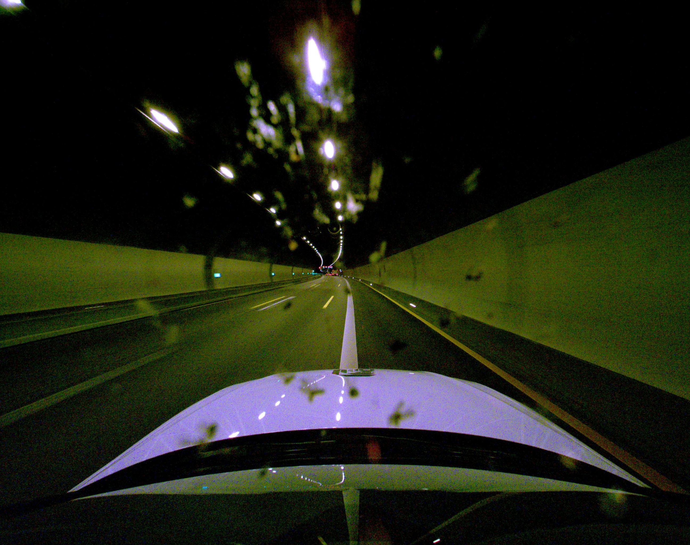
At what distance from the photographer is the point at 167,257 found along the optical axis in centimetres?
1790

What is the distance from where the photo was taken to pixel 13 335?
5.62 meters

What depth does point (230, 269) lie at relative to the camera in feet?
90.7

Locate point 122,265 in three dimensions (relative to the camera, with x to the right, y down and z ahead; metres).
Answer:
(-12.77, -0.29, 14.46)

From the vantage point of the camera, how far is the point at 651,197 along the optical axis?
133 inches

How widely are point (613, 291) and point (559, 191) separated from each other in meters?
1.89

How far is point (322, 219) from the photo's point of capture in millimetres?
31586

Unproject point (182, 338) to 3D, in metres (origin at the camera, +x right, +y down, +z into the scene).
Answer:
(-4.11, 1.63, 6.35)

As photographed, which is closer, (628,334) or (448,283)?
(628,334)

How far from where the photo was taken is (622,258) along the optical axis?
3.86m

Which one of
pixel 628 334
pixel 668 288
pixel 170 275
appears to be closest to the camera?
pixel 668 288

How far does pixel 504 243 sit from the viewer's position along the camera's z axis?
6.74 m

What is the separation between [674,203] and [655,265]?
0.80 m

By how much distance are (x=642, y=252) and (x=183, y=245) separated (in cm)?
2265

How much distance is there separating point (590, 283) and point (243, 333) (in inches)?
288

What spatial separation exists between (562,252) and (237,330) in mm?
7728

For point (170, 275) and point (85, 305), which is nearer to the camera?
point (85, 305)

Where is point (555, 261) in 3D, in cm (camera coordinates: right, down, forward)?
(409, -19, 514)

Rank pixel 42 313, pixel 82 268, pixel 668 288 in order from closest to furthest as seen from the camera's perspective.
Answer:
pixel 668 288 → pixel 42 313 → pixel 82 268

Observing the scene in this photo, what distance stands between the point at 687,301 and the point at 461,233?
6159 millimetres

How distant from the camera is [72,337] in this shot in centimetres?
661

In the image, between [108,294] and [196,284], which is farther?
[196,284]

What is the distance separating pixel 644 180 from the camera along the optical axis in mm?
3408
